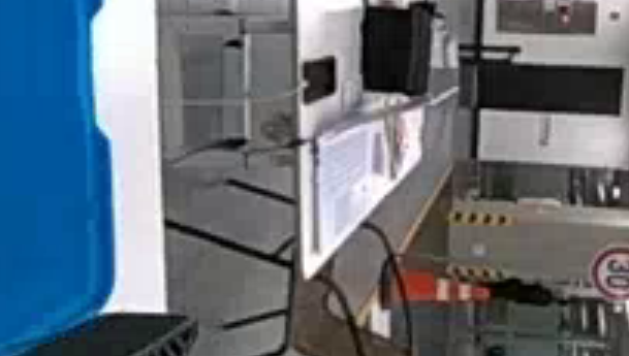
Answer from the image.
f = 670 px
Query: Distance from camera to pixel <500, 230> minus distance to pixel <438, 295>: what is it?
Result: About 10.3 ft
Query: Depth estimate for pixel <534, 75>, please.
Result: About 31.0 ft
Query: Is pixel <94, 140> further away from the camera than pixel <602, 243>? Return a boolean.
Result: False
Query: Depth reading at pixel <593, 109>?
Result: About 30.7 ft
